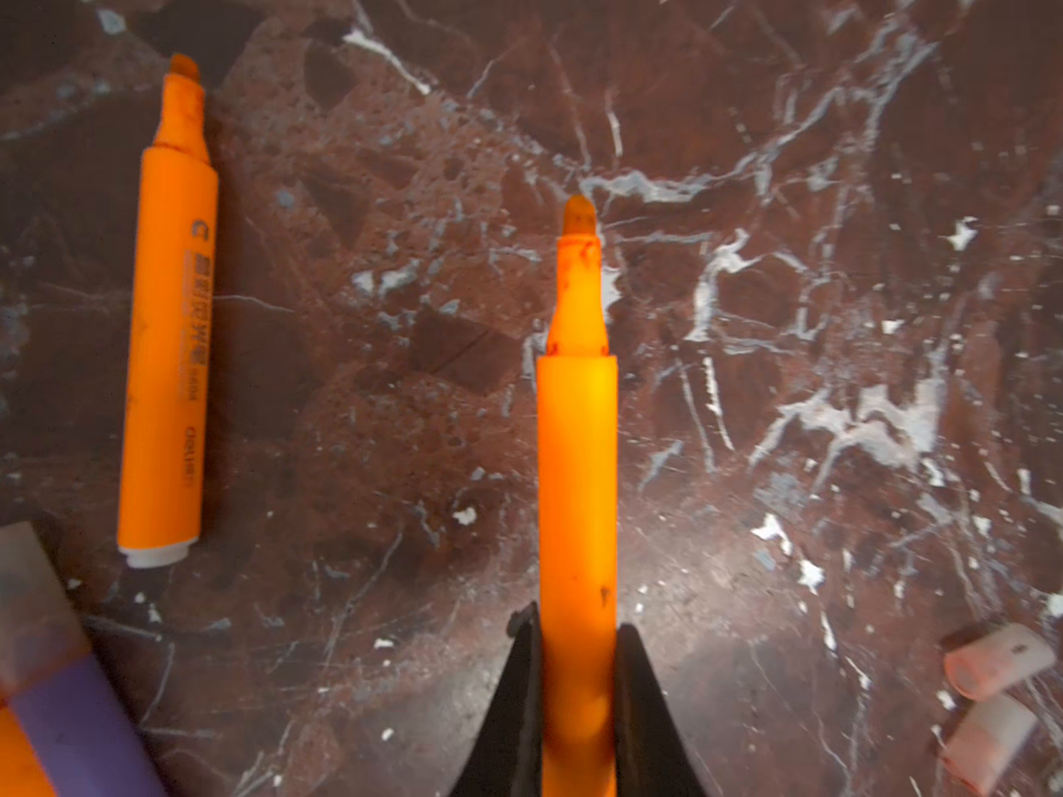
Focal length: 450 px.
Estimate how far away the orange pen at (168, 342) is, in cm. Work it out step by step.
True size ≈ 12.8 cm
Endpoints: (156, 565), (184, 55)
Size in the image = √((184 − 156)² + (565 − 55)²) = 511 px
Distance = focal length × true size ÷ size in the image = 450 × 12.8 ÷ 511 = 11.3 cm
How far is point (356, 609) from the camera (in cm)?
13.3
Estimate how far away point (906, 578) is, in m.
0.176
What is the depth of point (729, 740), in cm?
15.9
